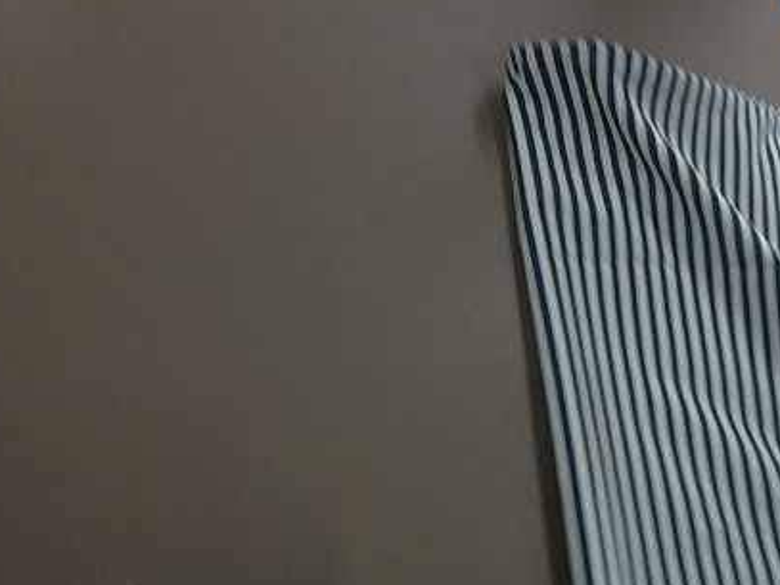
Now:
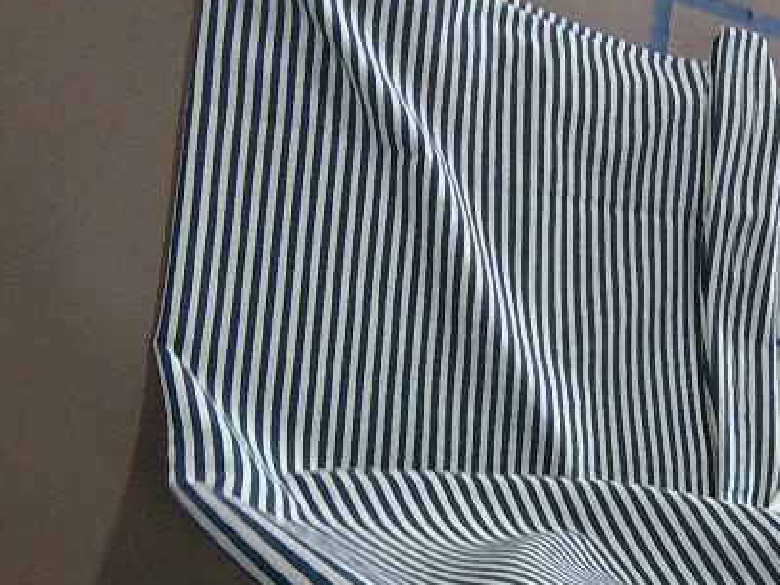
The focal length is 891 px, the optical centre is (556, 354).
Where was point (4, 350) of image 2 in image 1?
out of view
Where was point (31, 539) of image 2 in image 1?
out of view
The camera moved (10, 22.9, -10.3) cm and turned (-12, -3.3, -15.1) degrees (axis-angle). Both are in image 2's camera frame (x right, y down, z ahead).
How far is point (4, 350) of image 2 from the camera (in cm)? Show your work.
Match in image 1: out of view, so can't triangulate
Depth by eye ≈ 31.2 cm
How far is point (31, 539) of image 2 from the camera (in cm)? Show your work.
Match in image 1: out of view, so can't triangulate
Depth by eye ≈ 30.9 cm
